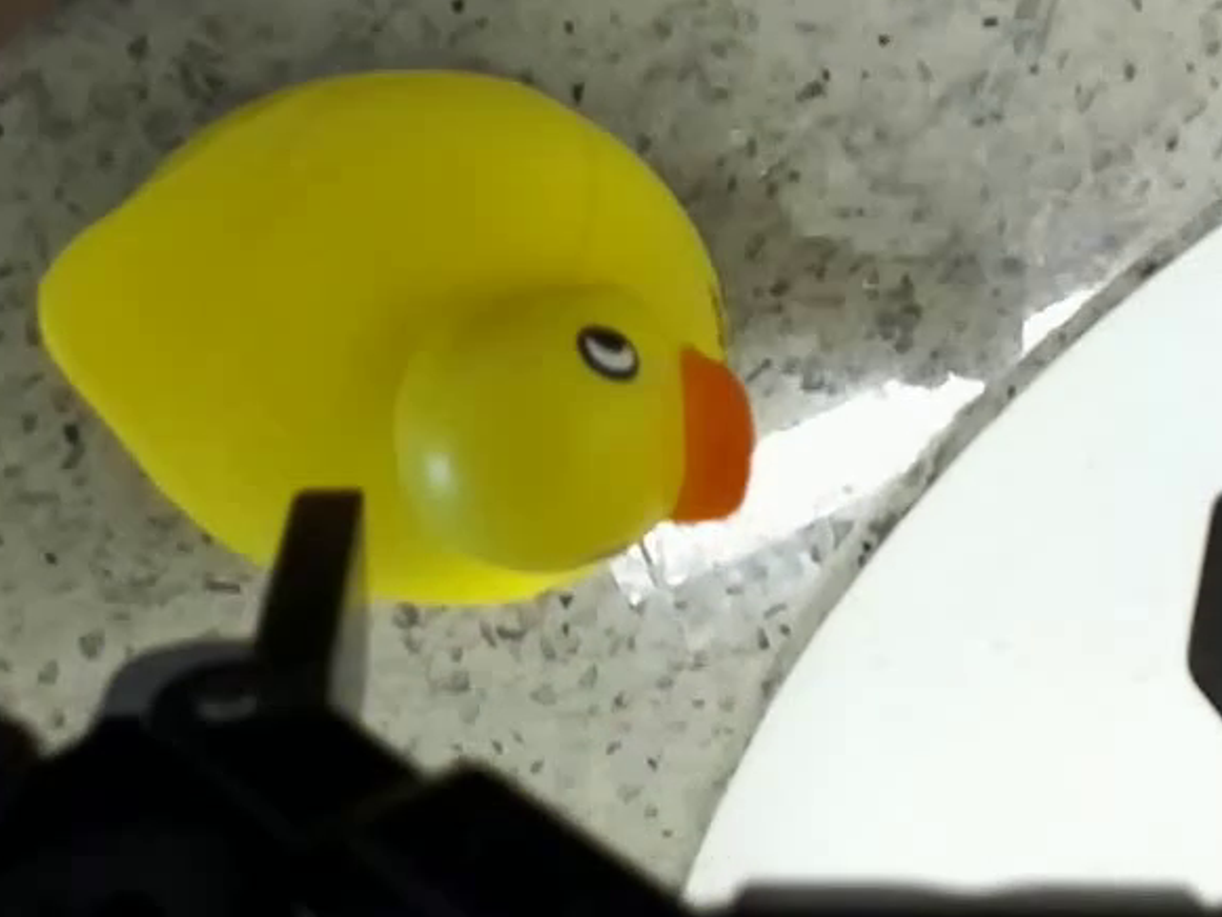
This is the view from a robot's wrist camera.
Width-wise, the duck comes in at 8.2 cm.
The duck sits 19.4 cm from the camera.
